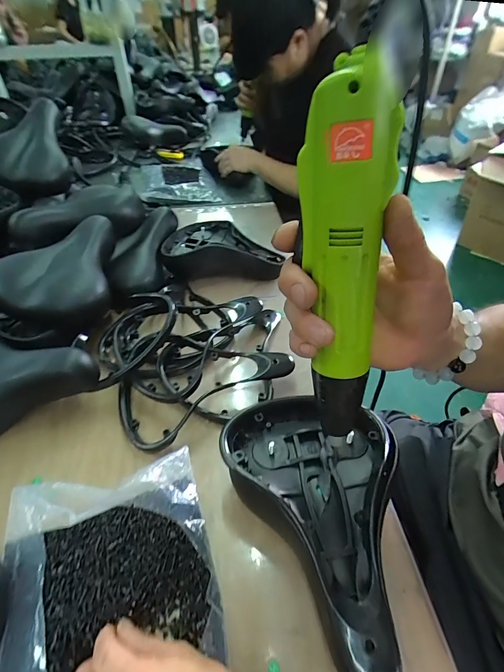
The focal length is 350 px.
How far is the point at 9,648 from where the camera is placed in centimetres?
29.3

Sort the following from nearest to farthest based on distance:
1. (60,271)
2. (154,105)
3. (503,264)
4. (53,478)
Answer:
(53,478)
(60,271)
(154,105)
(503,264)

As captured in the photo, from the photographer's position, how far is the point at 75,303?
517mm

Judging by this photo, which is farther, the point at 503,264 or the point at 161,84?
the point at 503,264

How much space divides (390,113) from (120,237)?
0.595 metres

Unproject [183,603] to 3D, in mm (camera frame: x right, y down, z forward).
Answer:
(-64, 248, 325)

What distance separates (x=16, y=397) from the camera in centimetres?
41.6

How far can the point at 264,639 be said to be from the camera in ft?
1.014

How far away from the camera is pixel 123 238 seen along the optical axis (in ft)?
2.220

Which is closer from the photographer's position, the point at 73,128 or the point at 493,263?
the point at 73,128

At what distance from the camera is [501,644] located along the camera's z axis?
14.83 inches

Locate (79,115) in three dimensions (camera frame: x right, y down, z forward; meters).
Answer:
(-0.779, -0.992, 1.574)

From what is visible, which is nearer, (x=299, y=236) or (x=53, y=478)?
(x=299, y=236)

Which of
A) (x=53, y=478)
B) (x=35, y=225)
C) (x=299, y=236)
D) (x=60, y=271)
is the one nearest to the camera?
(x=299, y=236)

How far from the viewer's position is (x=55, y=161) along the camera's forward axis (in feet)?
2.484

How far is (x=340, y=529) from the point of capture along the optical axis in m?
0.333

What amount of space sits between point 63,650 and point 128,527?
9.8 cm

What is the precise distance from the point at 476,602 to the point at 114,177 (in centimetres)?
117.1

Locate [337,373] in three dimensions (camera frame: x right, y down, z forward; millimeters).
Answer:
(56, 24, 227)

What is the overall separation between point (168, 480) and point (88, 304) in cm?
29.6

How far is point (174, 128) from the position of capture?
1.477 m

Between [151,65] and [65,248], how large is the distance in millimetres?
1843
